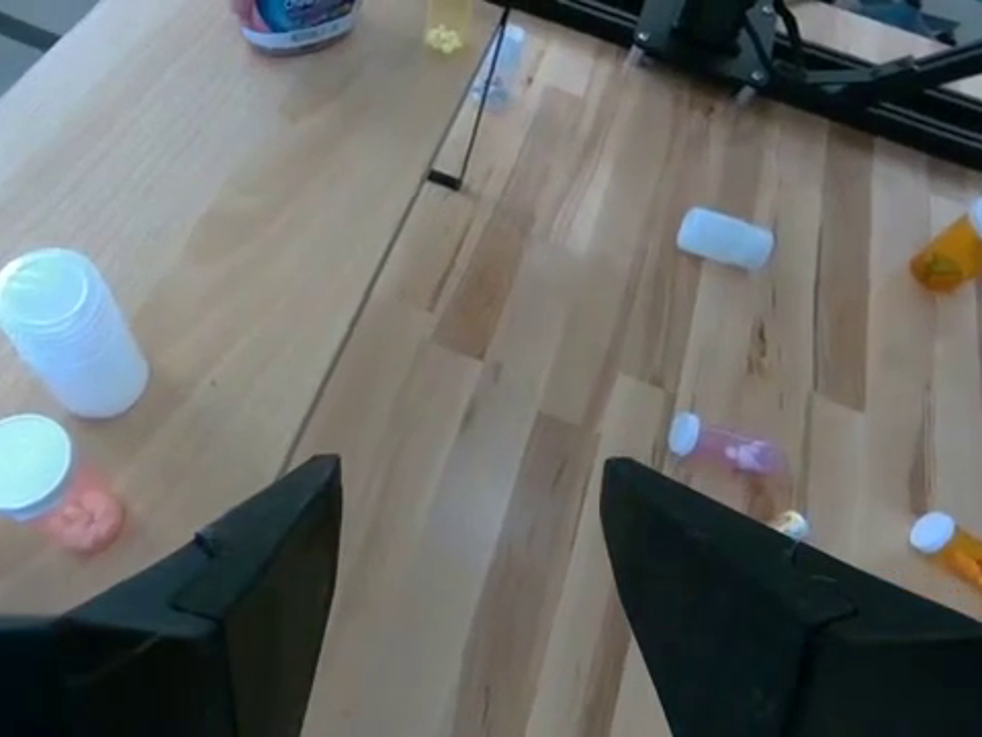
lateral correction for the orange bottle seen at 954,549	right
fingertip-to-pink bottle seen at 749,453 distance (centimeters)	37
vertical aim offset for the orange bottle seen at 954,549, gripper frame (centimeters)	19 down
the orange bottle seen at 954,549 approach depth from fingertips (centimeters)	25
